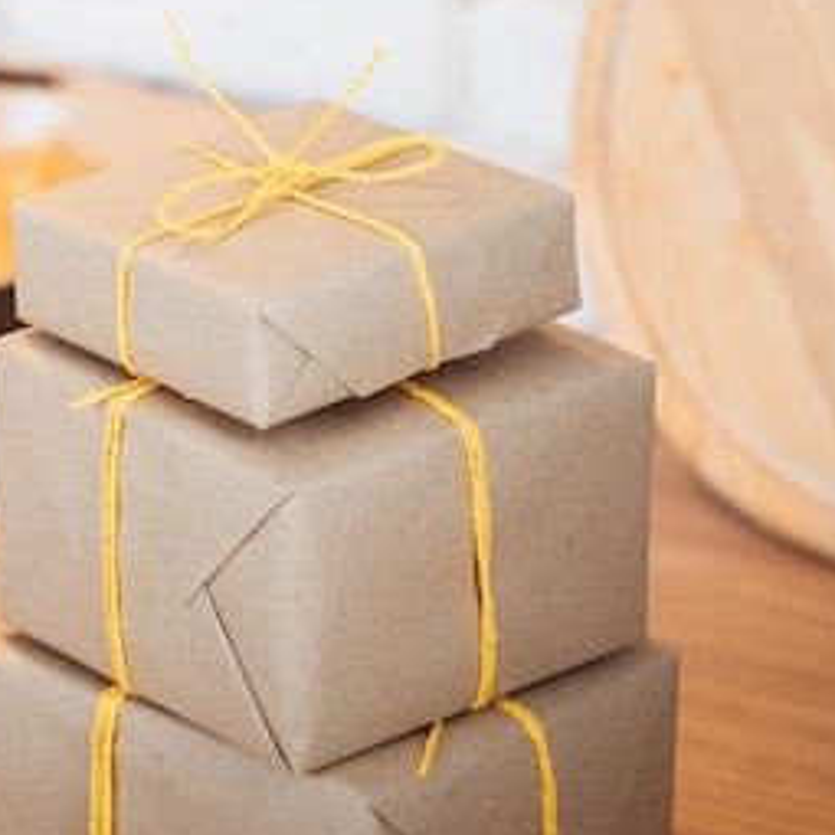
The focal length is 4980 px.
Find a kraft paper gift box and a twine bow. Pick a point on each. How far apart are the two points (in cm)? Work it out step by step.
Kraft paper gift box: at (329, 538), depth: about 132.0 cm
Twine bow: at (286, 188), depth: about 136.8 cm
Gap across the image: about 9.6 cm
Depth gap = 136.8 - 132.0 = 4.8 cm
Total distance = sqrt(gap across the image^2 + depth gap^2) = sqrt(9.6^2 + 4.8^2) = 10.7 cm
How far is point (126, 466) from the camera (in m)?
1.36
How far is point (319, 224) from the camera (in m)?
1.35
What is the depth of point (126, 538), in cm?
136.2
